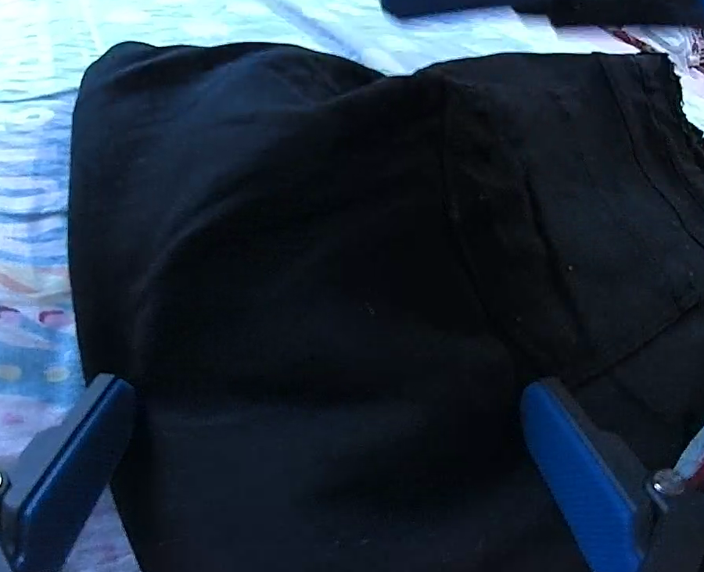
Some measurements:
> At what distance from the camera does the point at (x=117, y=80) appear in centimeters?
14.2
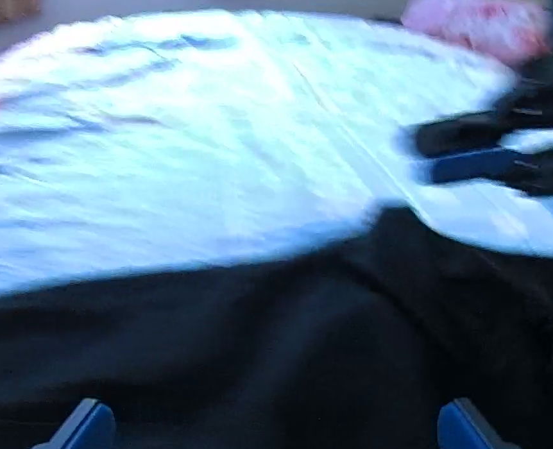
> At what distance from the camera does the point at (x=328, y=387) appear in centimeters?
13.9
